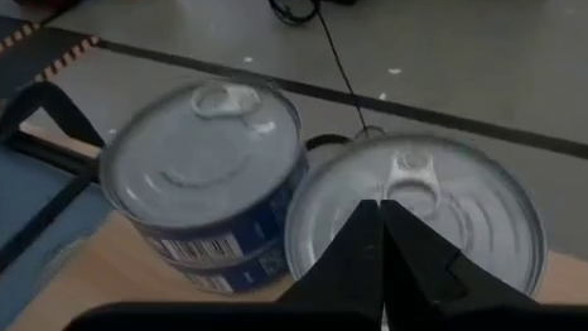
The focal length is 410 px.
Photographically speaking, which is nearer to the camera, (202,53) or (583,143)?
(583,143)

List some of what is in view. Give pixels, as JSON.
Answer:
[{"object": "short round silver-topped seafood tins", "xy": [418, 210]}]

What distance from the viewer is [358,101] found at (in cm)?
170.4

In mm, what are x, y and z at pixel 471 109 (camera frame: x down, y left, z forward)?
(-223, -708, 1574)

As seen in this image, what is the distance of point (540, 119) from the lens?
58.23 inches

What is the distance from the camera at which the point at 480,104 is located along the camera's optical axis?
1.580 m

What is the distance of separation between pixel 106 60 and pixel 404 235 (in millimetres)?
2432

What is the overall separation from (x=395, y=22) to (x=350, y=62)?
1.267 ft

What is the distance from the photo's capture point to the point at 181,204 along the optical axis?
16.1 cm

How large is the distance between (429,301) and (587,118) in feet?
5.815

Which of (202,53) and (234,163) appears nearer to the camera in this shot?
(234,163)

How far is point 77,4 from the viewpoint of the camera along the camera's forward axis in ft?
8.739

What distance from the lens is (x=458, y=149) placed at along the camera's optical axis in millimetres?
154

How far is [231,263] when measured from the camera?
0.578 feet

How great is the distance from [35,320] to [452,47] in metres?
1.928

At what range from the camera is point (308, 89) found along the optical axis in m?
1.806

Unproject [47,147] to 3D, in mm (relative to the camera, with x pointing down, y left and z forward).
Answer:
(-22, 287, 510)

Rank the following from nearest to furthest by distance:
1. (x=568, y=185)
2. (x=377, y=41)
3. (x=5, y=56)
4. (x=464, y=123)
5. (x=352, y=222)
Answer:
(x=352, y=222) → (x=568, y=185) → (x=464, y=123) → (x=377, y=41) → (x=5, y=56)
